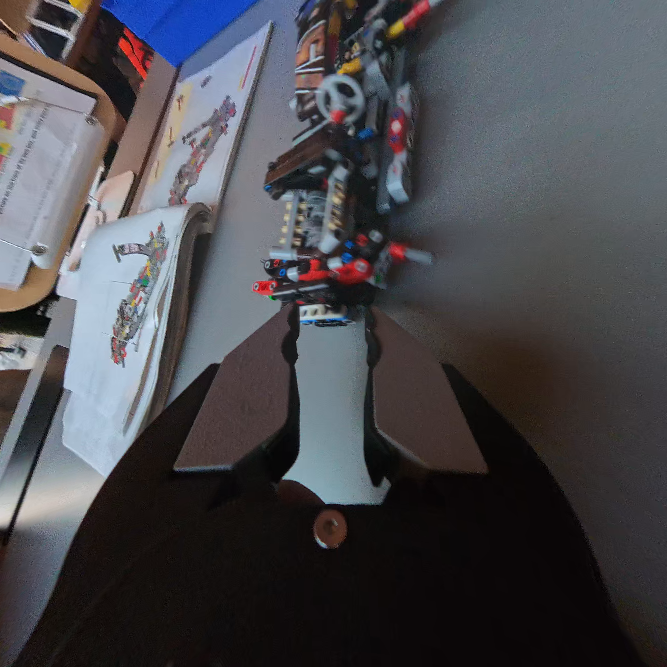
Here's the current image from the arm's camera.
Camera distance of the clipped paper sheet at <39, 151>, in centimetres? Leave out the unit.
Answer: 34.8
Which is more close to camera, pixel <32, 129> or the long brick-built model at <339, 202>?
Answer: long brick-built model at <339, 202>
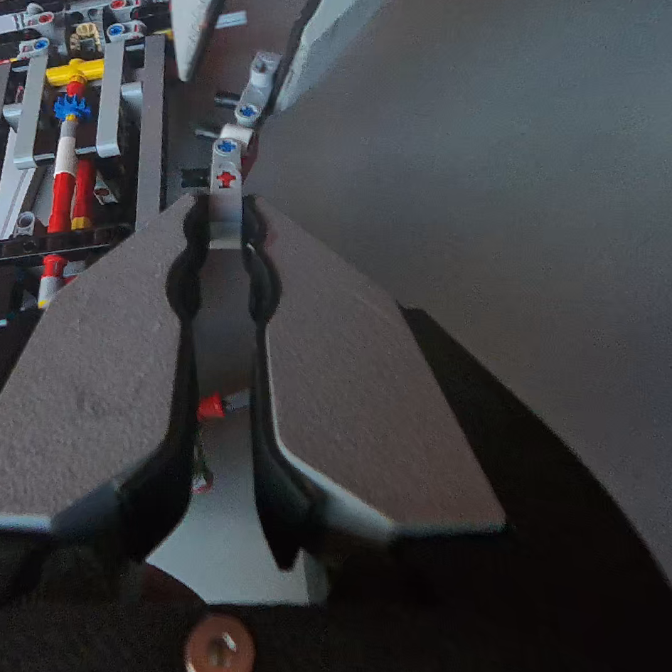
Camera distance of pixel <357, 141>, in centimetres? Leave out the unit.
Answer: 22.5
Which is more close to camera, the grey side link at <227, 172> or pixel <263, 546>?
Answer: grey side link at <227, 172>
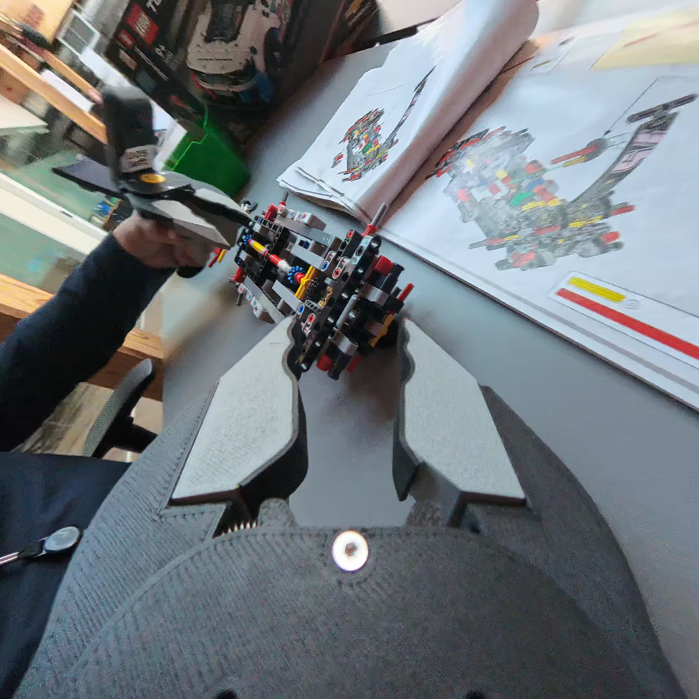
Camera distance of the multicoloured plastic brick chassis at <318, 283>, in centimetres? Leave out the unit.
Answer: 19.3
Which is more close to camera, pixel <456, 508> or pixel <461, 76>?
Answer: pixel <456, 508>
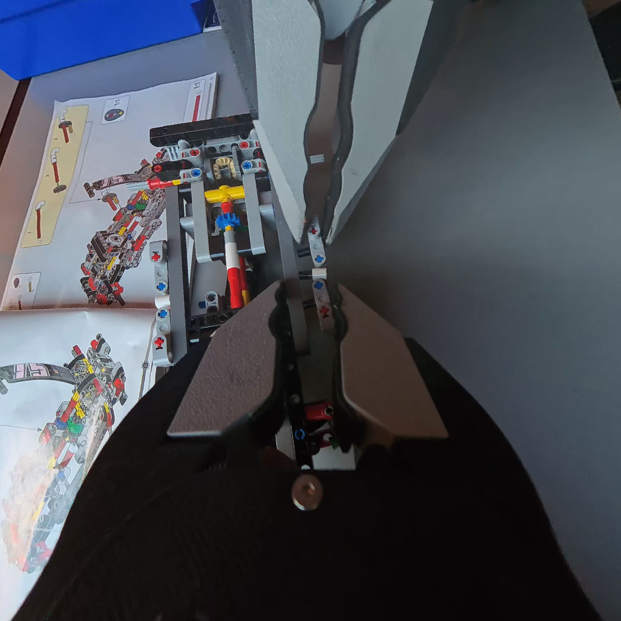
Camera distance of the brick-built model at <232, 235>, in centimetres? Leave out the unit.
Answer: 15.3
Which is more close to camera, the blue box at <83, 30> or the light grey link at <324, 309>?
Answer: light grey link
